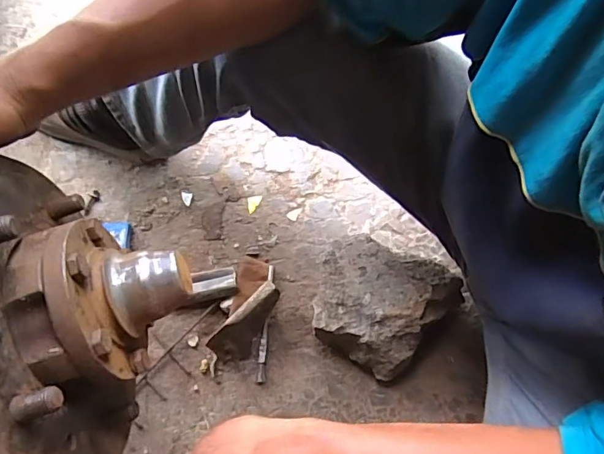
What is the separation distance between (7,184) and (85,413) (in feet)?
0.542

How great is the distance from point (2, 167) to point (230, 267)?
0.455 meters

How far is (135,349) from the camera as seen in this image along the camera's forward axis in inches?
13.09

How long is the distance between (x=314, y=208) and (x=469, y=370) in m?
0.330

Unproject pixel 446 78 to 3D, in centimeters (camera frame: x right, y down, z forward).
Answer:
(13.8, -14.1, 46.4)

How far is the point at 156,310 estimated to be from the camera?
31.9 cm

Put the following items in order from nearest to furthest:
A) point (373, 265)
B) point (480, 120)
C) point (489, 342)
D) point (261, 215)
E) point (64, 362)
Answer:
1. point (64, 362)
2. point (480, 120)
3. point (489, 342)
4. point (373, 265)
5. point (261, 215)

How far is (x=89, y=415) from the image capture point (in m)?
0.344

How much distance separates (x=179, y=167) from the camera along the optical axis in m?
0.805

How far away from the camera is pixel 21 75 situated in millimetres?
320

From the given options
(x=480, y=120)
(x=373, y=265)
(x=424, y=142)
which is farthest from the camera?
(x=373, y=265)

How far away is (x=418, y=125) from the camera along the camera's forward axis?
46.8 cm

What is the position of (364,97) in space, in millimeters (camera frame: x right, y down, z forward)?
(59, -122, 459)

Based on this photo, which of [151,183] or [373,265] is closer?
[373,265]

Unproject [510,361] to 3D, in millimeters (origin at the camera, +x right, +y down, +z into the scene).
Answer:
(208, 134, 485)

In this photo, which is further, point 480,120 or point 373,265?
point 373,265

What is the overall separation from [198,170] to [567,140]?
62.3 cm

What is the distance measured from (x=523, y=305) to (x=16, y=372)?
33.7 centimetres

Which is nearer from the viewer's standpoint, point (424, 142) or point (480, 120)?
point (480, 120)

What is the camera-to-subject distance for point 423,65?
459 mm

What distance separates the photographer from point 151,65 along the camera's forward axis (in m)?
0.354

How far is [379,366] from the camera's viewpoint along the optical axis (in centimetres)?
65.7

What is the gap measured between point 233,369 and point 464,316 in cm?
34.7
